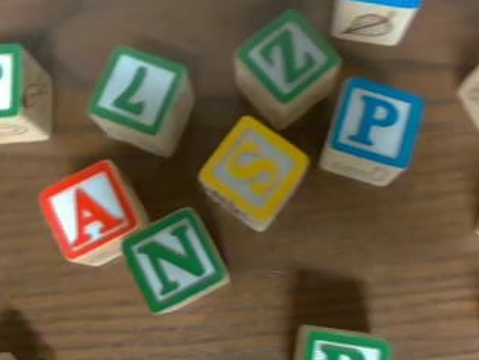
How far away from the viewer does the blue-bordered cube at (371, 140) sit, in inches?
The camera is 7.3 in from the blue-bordered cube at (371, 140).

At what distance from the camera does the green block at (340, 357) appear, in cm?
Somewhere near 17.3 cm.

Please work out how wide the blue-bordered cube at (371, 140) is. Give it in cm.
That'd be about 3.1 cm.

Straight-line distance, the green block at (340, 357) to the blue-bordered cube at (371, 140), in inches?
They're about 3.1 in apart.

